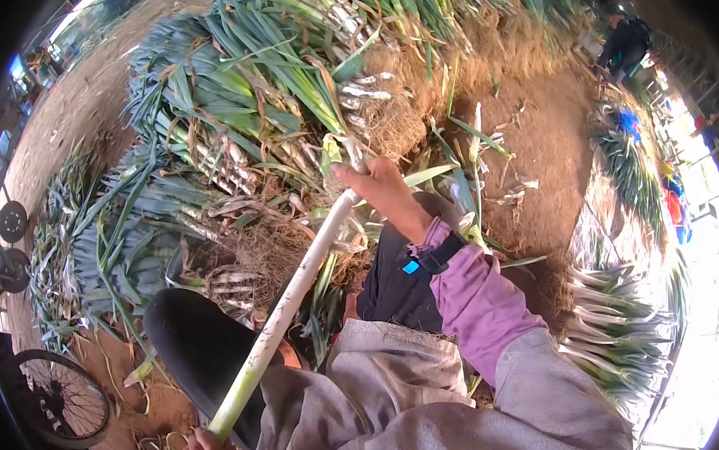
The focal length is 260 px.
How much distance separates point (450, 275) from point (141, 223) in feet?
2.728

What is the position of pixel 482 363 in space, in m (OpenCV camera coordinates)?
(0.173, 0.192, 0.294)

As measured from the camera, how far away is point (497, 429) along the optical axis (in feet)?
0.553

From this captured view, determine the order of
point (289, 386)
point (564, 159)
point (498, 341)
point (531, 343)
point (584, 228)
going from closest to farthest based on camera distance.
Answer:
point (531, 343) → point (498, 341) → point (289, 386) → point (584, 228) → point (564, 159)

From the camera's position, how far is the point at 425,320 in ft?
1.235

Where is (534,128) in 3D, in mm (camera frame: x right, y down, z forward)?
(897, -515, 1042)

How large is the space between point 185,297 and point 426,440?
41.0 cm

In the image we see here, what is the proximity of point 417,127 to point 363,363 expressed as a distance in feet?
1.928

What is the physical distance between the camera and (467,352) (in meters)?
0.311

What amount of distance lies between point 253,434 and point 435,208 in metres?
0.472

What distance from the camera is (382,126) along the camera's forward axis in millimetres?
640

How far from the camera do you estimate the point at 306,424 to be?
259 mm

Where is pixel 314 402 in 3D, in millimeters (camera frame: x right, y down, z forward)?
(-65, 246, 293)

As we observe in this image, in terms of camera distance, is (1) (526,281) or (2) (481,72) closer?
(1) (526,281)

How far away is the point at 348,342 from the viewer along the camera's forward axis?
1.418 feet

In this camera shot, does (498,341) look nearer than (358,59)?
Yes

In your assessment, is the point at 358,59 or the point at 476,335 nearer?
the point at 476,335

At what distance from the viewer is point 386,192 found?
31.6 centimetres

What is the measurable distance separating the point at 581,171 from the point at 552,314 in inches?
38.48

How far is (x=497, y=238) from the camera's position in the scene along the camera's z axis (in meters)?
0.830

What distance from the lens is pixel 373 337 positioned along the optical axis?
0.397 m

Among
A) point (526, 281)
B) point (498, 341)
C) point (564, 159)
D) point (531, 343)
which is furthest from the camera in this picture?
point (564, 159)

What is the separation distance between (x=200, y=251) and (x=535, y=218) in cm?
118.3
